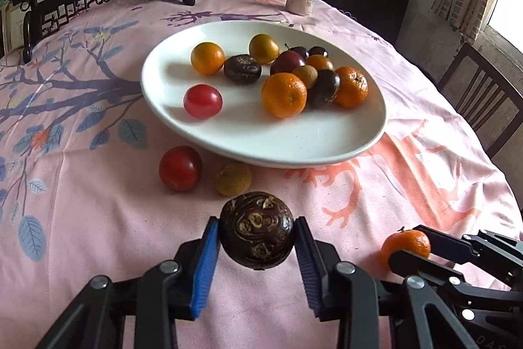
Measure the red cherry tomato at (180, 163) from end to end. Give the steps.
Actual size ≈ 3.1 cm
Edges: (180, 146), (180, 191)
Size in the image = 191 − 146 = 45 px
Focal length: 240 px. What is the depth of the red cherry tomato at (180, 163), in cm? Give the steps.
Distance from the camera = focal length × actual size / size in the image = 240 × 3.1 / 45 = 16.5 cm
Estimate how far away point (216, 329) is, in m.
0.112
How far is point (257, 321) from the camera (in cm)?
11.9
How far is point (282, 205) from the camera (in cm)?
12.2
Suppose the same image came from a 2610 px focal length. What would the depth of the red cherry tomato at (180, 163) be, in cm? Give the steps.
Distance from the camera = focal length × actual size / size in the image = 2610 × 3.1 / 45 = 179.8 cm
